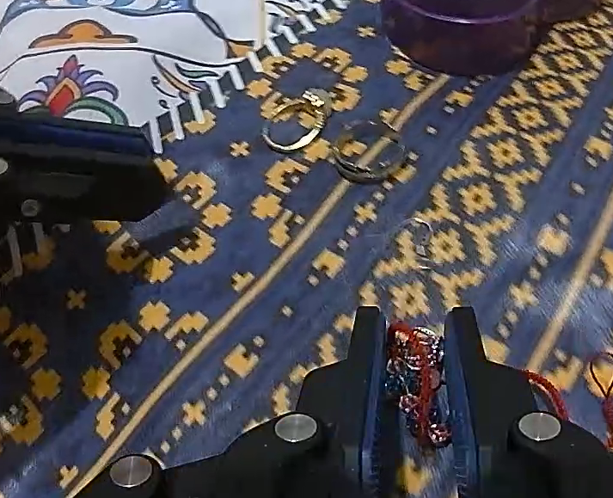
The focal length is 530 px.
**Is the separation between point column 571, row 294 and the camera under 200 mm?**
Yep.

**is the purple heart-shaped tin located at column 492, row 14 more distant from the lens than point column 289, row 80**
Nope.

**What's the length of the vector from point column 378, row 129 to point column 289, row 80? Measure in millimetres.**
About 41 mm.

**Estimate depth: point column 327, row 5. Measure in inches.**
Point column 327, row 5 sits about 8 in away.

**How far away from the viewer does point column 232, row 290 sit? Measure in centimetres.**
Approximately 14 cm.

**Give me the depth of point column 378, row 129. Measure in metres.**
That's 0.16 m.

